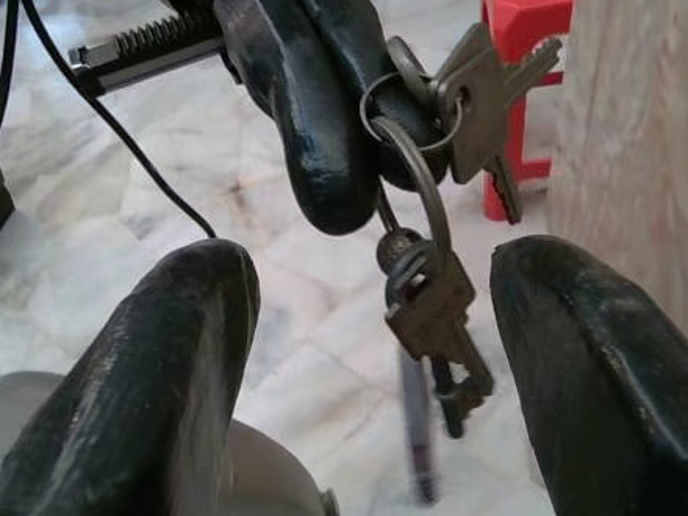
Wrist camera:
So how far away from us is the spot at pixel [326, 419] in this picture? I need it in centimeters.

Roughly 105.4 centimetres.

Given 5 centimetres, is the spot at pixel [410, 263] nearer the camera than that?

no

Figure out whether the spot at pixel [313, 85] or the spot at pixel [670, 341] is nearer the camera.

The spot at pixel [670, 341] is closest.

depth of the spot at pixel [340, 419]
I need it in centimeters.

About 104.7 centimetres from the camera.

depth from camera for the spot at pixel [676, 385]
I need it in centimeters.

I'd say 6.0 centimetres.

